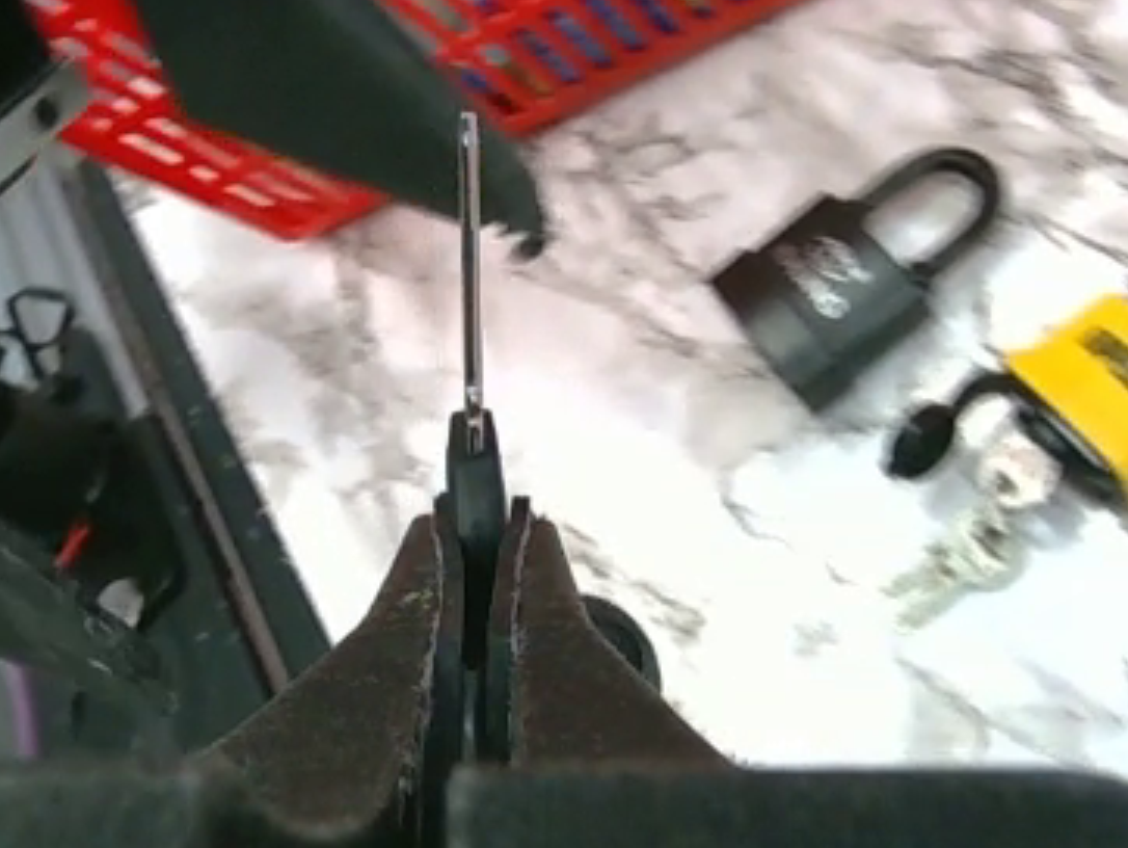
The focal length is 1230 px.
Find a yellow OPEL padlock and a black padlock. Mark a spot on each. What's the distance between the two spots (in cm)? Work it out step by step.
Yellow OPEL padlock: at (1113, 394), depth ≈ 29.7 cm
Black padlock: at (824, 300), depth ≈ 36.0 cm
Offset across the image ≈ 6.3 cm
Depth offset = 36.0 − 29.7 = 6.3 cm
Total distance = √(offset across the image² + depth offset²) = √(6.3² + 6.3²) = 8.9 cm
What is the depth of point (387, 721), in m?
0.086
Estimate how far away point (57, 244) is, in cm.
71.6
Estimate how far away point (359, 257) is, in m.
0.540
